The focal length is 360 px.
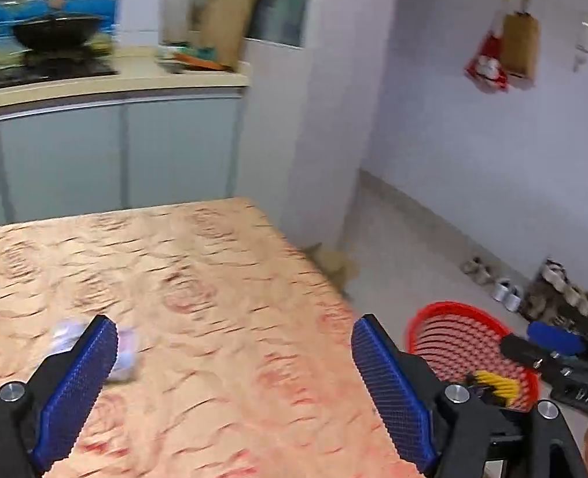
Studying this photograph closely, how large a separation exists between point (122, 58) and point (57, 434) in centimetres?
138.8

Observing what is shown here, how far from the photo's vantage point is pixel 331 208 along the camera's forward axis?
122.3cm

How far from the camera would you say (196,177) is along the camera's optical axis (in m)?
1.119

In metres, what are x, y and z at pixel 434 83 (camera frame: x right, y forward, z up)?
(0.902, 1.931, 0.931)

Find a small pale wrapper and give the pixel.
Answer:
(125, 357)

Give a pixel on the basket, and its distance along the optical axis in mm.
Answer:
(441, 331), 468 mm

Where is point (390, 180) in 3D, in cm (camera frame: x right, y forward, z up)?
(67.8, 240.2, 39.4)

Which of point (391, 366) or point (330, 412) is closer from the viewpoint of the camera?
point (391, 366)

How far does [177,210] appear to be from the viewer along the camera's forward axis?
498 mm

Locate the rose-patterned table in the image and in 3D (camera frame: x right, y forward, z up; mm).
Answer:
[204, 261], at (-107, 417, -28)

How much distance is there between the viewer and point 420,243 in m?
2.004

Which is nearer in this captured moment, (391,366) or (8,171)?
(391,366)

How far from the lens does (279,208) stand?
1077mm

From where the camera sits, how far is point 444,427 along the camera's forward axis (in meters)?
0.071

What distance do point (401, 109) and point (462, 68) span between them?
0.525 m

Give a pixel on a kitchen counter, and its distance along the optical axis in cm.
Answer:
(47, 94), 67.7 cm

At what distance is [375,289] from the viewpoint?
5.146ft

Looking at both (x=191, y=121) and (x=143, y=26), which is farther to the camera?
(x=143, y=26)

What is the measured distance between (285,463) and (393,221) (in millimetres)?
2040

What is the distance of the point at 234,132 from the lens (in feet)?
3.663

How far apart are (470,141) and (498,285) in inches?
32.20
